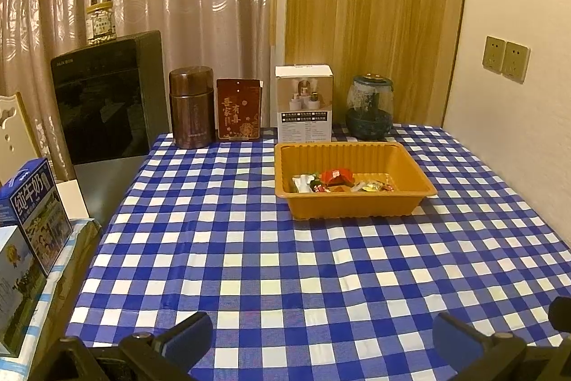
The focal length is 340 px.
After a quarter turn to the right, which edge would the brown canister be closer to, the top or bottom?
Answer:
Top
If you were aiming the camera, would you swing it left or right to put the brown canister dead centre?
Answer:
Left
